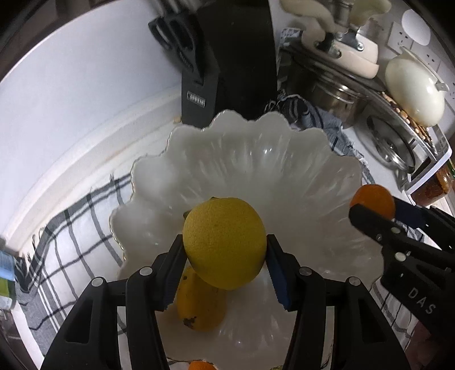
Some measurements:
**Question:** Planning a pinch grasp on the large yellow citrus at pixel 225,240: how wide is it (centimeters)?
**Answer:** Approximately 4.8 centimeters

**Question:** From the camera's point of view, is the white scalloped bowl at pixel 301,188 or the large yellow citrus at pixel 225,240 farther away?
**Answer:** The white scalloped bowl

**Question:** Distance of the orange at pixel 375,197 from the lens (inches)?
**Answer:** Approximately 4.0 inches

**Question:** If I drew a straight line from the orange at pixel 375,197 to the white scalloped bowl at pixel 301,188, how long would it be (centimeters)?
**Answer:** Approximately 11.8 centimeters

